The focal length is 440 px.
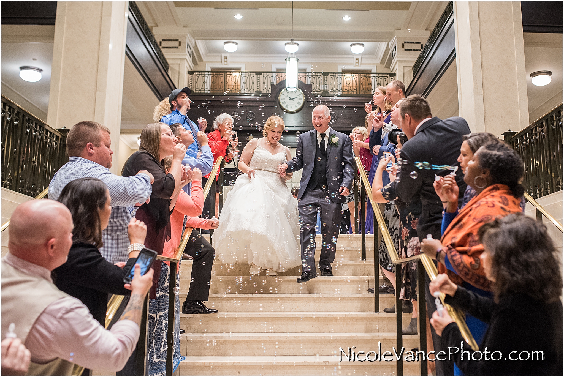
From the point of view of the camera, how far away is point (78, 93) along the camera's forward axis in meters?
6.41

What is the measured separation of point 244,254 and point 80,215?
8.93 ft

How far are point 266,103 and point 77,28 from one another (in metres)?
5.97

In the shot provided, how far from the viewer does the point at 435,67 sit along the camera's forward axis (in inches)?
348

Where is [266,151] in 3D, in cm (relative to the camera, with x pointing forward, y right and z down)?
(507, -18, -43)

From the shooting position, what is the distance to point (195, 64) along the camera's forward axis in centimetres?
1372

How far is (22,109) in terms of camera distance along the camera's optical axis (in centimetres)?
491

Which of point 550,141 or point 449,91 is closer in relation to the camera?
point 550,141

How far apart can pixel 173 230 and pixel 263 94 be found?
9213mm

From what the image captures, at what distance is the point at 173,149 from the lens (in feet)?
9.55

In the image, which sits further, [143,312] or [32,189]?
[32,189]

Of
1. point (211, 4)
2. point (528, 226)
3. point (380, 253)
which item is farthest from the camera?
point (211, 4)

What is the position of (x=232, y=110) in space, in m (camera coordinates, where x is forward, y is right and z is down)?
(12.04, -1.37, -2.16)

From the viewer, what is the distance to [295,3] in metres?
11.5

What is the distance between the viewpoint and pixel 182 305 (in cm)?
399

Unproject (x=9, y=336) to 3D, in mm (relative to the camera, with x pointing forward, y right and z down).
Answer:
(1294, -808, 439)

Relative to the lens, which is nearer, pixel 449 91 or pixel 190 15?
pixel 449 91

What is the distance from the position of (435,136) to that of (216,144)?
3621 mm

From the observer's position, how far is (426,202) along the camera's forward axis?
263 cm

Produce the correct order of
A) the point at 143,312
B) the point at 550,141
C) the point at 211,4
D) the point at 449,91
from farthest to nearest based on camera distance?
the point at 211,4
the point at 449,91
the point at 550,141
the point at 143,312

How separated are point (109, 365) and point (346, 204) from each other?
561cm

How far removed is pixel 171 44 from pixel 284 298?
1010cm

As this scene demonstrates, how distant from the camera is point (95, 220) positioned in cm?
191
